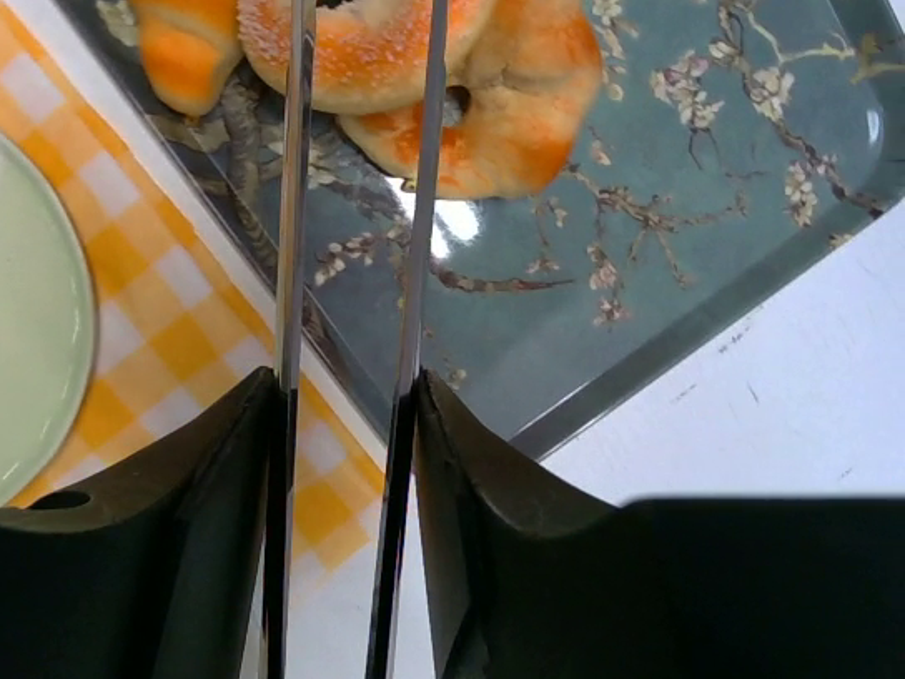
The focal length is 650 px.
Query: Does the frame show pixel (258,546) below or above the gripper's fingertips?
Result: Below
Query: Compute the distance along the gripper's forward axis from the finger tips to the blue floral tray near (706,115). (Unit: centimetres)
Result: 18.7 cm
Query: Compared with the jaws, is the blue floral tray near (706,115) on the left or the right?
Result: Right
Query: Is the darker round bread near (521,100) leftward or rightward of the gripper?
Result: Right
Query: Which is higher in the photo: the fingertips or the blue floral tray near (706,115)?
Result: The blue floral tray near (706,115)
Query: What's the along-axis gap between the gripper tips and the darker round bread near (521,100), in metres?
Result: 0.153 m
